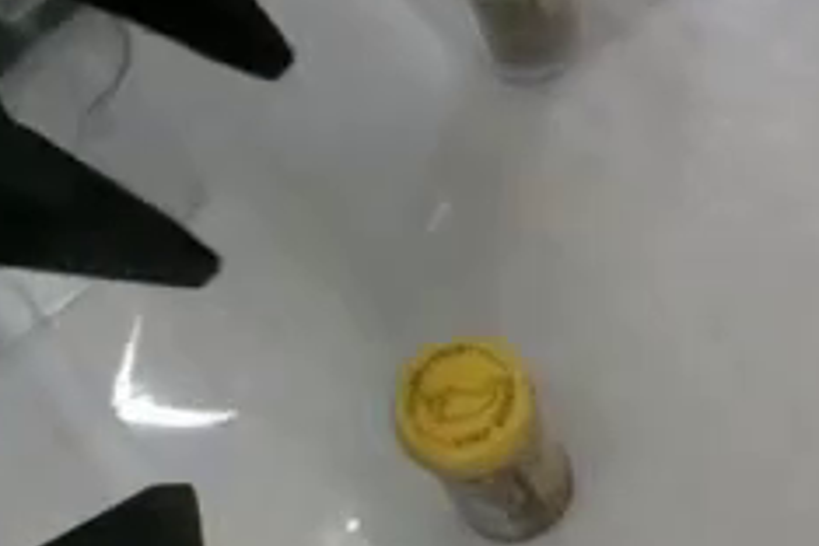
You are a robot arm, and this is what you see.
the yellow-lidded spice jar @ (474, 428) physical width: 0.043 m.
